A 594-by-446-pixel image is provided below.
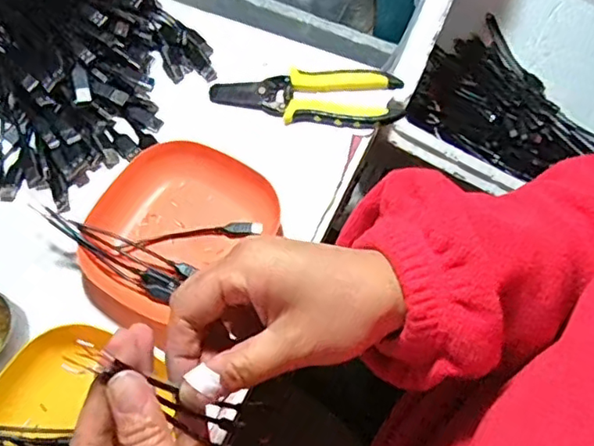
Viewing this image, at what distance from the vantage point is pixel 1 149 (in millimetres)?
520

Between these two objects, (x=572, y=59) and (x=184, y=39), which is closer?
(x=184, y=39)

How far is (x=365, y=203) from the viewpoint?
0.348 meters

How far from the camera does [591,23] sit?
73.6 centimetres

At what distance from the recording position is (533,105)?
0.641 m

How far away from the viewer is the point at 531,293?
30.1 cm

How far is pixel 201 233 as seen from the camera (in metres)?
0.479

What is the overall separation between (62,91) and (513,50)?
0.538 meters

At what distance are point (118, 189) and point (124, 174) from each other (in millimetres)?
13

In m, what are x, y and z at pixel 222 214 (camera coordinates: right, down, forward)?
(-0.061, -0.007, 0.484)

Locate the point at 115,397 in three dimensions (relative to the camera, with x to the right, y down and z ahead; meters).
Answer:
(-0.078, 0.075, 0.259)

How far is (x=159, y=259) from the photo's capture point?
1.516 ft

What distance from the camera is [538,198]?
0.337 metres

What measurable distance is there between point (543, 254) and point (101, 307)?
1.062 ft

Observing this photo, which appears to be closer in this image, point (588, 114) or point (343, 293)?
point (343, 293)

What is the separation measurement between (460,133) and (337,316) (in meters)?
0.407

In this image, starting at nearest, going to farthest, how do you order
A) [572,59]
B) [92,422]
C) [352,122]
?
[92,422], [352,122], [572,59]

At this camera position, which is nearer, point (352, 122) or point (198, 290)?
point (198, 290)

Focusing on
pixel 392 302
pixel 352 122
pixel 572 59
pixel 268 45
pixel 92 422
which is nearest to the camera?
pixel 92 422

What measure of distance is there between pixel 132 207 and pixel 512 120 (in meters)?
0.413

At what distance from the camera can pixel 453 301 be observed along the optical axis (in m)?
0.282

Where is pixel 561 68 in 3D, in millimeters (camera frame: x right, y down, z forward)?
(339, -198, 740)

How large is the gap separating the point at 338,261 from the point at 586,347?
121 mm
